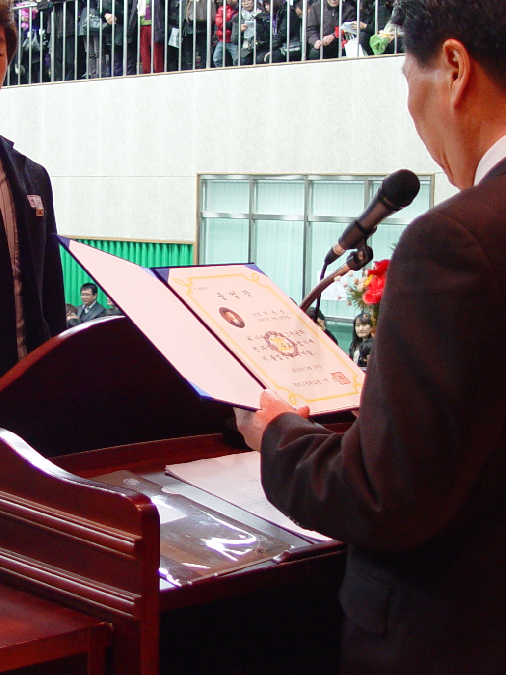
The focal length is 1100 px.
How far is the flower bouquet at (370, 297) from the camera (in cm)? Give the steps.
Edges: (389, 259), (374, 326)
True span across the view ≈ 11.3 cm
Span in pixels = sqrt((389 - 374)^2 + (326 - 259)^2) = 69 px
Depth = focal length * true span / span in pixels = 1100 * 11.3 / 69 = 180.1 cm
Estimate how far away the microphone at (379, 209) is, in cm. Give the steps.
Edges: (324, 261), (418, 179)
True span across the view ≈ 17.7 cm
Span in pixels = sqrt((418 - 324)^2 + (261 - 179)^2) = 125 px
Depth = focal length * true span / span in pixels = 1100 * 17.7 / 125 = 155.8 cm
